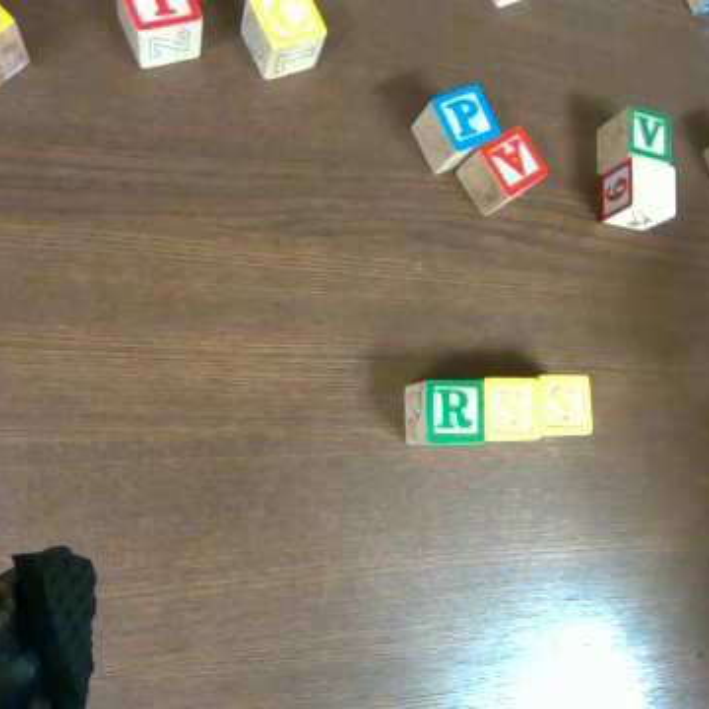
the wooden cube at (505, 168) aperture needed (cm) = 3.0
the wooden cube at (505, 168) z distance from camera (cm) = 33.4
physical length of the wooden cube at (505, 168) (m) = 0.042
